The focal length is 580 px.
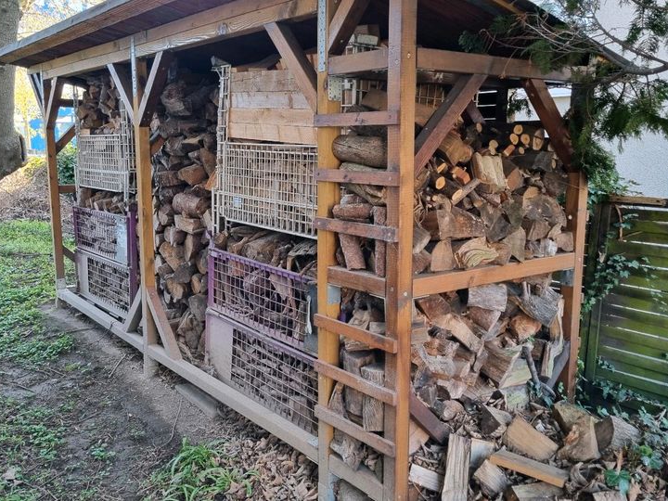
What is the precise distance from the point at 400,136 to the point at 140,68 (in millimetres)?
2920

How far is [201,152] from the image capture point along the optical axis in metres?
4.71

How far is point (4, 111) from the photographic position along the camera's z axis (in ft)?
31.8

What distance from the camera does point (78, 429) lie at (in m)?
4.11

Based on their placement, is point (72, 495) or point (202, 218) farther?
point (202, 218)

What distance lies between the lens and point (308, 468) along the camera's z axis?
11.1 ft

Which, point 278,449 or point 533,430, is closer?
point 533,430

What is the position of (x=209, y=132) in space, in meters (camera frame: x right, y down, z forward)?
(-1.02, -0.97, 4.76)

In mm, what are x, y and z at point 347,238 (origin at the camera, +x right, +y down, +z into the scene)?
(66, -57, 2830)

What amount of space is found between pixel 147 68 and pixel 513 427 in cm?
418

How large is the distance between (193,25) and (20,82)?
16.4 metres

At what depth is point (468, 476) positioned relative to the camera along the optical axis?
2.78 m

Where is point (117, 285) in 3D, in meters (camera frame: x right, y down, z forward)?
(-2.16, 0.35, 5.81)

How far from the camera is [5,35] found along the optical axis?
9.32 meters

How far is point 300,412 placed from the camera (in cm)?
358

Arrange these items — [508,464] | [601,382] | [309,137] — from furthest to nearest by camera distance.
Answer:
[601,382] > [309,137] > [508,464]

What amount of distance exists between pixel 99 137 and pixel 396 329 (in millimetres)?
4423

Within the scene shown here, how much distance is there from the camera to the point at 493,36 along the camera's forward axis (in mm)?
2851

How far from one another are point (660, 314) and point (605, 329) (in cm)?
40

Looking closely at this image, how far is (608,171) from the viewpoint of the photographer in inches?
141

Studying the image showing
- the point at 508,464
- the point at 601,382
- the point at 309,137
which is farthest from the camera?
the point at 601,382

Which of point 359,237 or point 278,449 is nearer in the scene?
point 359,237

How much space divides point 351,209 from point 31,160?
552 inches
